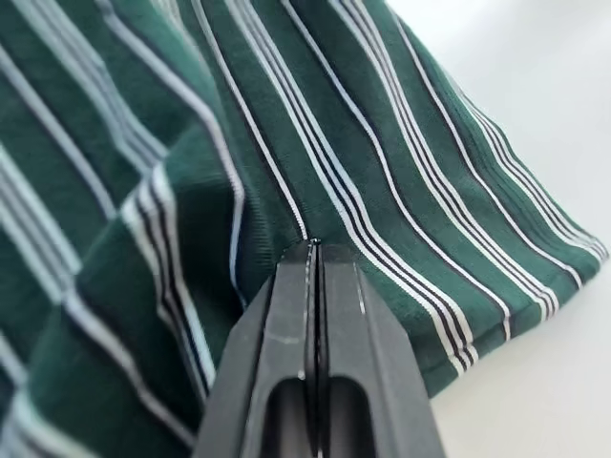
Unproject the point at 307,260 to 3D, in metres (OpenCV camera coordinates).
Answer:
(0.000, 0.005, 0.071)

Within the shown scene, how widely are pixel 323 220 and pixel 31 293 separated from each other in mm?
81

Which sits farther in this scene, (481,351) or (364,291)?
(481,351)

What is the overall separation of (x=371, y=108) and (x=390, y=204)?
36mm

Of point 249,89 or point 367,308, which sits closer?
point 367,308

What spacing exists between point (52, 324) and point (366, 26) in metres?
0.132

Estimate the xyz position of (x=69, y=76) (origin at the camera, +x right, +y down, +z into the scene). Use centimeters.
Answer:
(-6.8, -4.6, 8.1)

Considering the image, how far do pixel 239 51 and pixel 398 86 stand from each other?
0.060 m

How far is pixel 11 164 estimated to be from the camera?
75 millimetres

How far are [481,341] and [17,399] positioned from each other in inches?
4.73

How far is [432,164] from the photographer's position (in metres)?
0.113

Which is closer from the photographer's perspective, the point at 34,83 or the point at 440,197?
the point at 34,83

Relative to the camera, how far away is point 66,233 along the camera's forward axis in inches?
3.00

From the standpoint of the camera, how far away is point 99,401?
2.46 inches

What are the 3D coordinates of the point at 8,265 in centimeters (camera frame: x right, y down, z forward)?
(-7.5, 0.6, 7.1)

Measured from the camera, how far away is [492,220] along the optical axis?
0.362 feet

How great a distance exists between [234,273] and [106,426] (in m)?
0.043

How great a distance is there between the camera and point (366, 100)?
0.350 feet

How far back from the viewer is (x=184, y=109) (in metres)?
0.079

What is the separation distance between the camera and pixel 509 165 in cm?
11.5

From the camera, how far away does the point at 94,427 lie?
0.203ft
